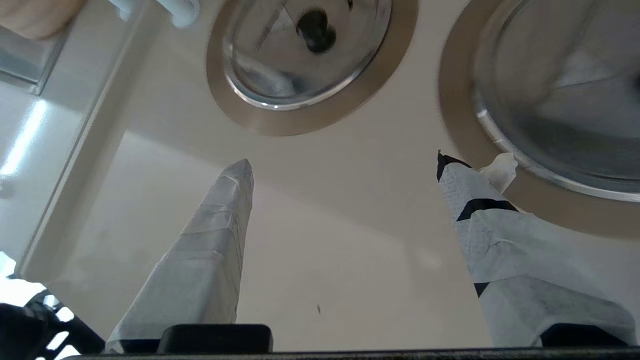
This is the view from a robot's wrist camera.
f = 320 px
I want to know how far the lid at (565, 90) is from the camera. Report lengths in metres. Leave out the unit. 0.303
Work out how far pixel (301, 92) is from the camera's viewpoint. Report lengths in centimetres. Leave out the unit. 43.3
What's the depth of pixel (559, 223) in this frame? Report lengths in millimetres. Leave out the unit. 282
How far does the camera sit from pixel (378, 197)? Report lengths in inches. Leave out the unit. 13.9
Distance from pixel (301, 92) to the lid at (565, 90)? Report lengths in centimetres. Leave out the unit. 29.2
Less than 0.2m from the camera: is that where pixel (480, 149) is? No
